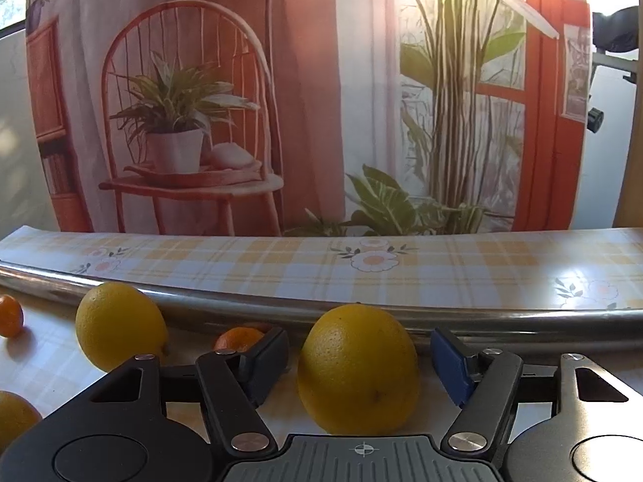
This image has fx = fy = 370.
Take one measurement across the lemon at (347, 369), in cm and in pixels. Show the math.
True span ≈ 5.0 cm
Edge pixels: (297, 369), (419, 369)
Apparent span = 419 − 297 = 122 px
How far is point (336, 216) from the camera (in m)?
0.639
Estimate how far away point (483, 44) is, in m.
0.448
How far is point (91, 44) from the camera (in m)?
0.528
